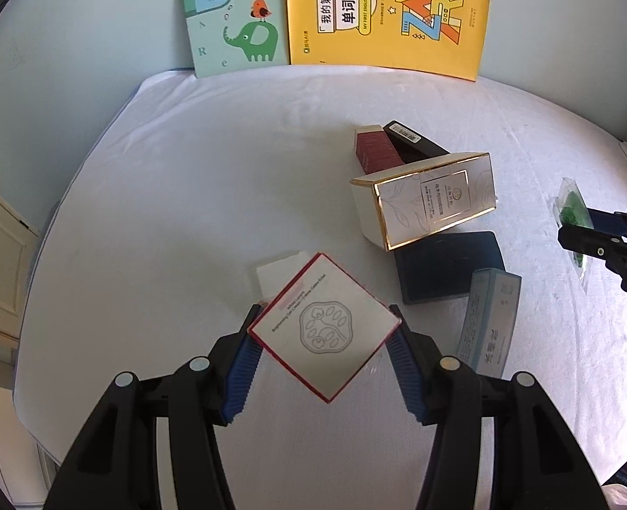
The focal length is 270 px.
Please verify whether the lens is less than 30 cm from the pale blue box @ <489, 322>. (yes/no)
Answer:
yes
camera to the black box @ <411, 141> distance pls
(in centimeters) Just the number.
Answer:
22.4
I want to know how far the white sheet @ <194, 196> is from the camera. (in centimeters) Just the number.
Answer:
24.2
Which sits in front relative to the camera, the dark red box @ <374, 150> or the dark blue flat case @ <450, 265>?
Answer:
dark blue flat case
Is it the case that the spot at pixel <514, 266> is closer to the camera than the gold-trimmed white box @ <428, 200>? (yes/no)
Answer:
no
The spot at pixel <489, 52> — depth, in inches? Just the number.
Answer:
11.7
